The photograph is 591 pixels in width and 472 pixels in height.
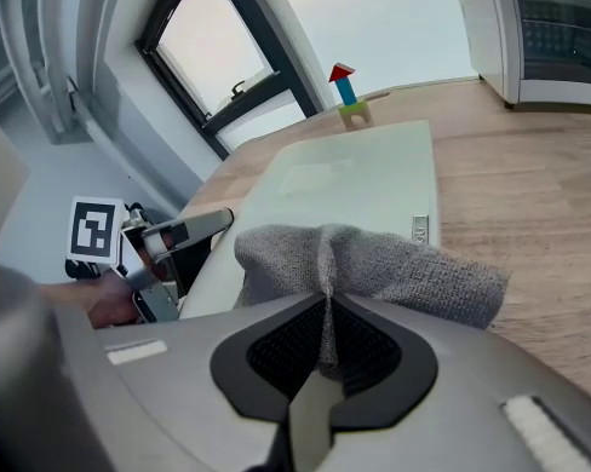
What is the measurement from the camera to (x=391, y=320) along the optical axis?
0.244ft

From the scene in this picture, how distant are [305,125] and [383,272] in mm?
547

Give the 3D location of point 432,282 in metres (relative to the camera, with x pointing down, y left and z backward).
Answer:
(0.031, -0.079, -0.089)

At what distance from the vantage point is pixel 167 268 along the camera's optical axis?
21.4 cm

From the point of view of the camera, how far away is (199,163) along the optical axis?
4.156ft

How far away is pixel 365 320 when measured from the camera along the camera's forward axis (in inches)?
3.15

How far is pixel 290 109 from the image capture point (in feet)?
2.830

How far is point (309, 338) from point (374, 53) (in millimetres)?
931

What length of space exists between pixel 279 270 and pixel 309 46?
0.965 m

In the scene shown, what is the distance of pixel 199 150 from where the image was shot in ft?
4.101

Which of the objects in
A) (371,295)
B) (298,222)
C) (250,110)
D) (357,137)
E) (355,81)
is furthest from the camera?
(250,110)

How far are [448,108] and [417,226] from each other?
0.311m

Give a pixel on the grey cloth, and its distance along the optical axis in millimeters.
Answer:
(369, 266), 109 millimeters

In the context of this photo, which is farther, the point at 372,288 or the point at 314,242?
the point at 314,242

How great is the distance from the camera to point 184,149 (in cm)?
116.9

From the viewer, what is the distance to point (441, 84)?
0.255 metres

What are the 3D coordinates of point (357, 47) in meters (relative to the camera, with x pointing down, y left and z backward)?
(-0.774, -0.222, -0.481)

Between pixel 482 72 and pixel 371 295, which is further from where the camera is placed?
pixel 482 72
